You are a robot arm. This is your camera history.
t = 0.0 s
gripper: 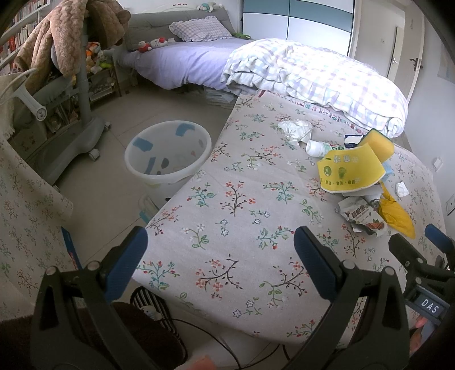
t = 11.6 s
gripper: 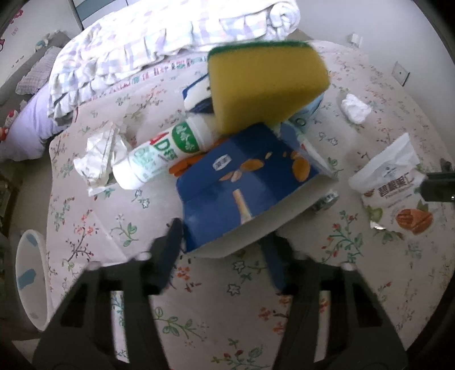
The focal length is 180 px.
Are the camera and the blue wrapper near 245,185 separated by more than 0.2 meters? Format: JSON {"estimate": false}
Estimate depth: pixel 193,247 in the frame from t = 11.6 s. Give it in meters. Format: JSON {"estimate_m": 0.100}
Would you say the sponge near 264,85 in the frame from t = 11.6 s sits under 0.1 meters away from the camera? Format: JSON {"estimate": true}
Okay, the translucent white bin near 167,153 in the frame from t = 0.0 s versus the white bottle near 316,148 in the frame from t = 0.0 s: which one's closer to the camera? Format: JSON {"estimate": "white bottle"}
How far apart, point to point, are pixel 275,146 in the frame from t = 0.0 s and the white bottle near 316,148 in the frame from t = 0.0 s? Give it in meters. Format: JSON {"estimate_m": 0.085}
